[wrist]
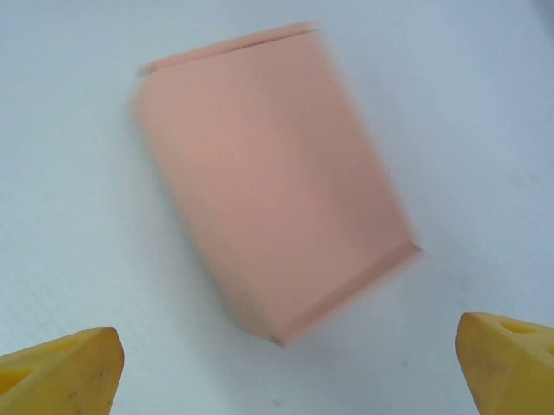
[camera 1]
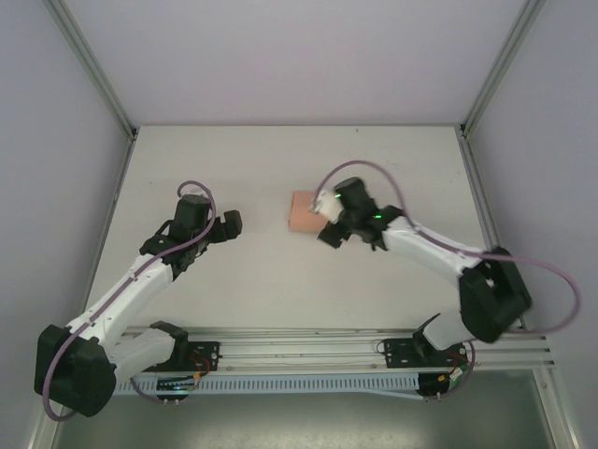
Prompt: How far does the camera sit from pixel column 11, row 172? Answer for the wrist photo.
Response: 6.7 inches

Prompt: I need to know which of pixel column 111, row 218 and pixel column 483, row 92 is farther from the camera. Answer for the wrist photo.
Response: pixel column 483, row 92

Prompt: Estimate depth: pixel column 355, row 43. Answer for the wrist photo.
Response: 10.3 inches

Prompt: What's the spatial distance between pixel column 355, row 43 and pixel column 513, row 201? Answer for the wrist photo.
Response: 7.7 inches

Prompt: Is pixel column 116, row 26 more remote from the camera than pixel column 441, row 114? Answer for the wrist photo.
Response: nope

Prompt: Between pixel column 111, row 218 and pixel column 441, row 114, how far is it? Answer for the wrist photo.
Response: 10.4 inches

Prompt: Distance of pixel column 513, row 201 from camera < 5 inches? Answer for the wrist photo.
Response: nope

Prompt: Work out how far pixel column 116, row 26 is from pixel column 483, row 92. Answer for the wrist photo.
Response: 11.9 inches

